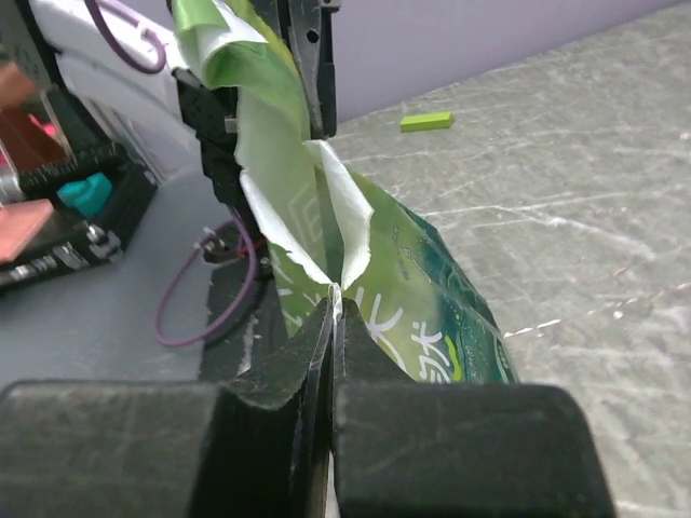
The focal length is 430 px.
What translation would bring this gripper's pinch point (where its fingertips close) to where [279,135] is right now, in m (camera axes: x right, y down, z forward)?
(-0.024, -0.065, 0.015)

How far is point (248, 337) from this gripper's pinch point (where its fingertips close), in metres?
0.308

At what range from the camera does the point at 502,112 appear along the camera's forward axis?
0.603 meters

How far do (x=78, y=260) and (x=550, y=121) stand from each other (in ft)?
2.242

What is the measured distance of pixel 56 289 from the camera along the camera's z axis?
0.623 meters

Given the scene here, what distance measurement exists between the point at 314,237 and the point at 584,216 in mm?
348

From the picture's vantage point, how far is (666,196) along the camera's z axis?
0.401 meters

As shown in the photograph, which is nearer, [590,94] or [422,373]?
[422,373]

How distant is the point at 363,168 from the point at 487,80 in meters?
0.272

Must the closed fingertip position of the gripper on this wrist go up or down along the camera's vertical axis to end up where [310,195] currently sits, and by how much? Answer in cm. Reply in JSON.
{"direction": "up", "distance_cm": 4.3}

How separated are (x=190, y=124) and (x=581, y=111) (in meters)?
0.478

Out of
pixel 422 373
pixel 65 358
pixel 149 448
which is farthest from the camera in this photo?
pixel 65 358

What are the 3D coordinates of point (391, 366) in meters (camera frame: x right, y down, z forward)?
(0.008, 0.023, 0.088)

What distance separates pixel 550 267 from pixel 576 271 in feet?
0.071

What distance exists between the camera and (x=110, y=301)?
21.99 inches

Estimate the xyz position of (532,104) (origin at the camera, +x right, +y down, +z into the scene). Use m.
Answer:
(0.253, -0.215, 0.594)

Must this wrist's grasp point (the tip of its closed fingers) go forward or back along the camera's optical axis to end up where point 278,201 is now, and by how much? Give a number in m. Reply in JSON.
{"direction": "forward", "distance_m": 0.019}

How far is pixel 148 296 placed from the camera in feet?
1.771

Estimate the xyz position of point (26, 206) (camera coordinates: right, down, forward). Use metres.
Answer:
(-0.534, -0.082, 0.685)

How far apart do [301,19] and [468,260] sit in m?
0.264

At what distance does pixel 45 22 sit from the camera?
16.71 inches

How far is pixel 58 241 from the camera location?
23.49 inches

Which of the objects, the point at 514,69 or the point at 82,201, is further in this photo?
the point at 514,69

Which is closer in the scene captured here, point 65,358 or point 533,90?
point 65,358

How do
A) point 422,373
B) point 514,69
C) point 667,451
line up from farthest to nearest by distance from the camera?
point 514,69 → point 667,451 → point 422,373

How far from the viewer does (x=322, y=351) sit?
96 mm

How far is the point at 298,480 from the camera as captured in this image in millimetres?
63
